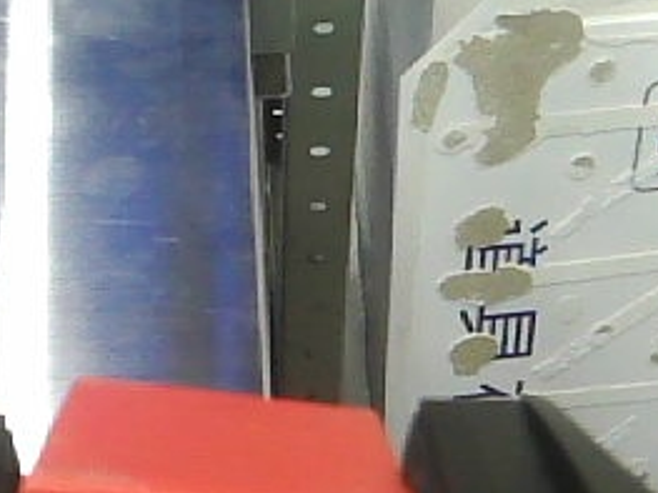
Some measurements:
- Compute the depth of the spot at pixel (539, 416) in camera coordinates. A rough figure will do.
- About 11 cm
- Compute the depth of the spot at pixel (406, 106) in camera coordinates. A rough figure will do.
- About 91 cm
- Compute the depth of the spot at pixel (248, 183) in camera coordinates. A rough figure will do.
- About 46 cm
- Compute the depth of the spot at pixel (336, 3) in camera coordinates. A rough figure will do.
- About 79 cm
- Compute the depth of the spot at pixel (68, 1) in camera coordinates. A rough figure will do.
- About 55 cm
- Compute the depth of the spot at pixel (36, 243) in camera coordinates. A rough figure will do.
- About 43 cm
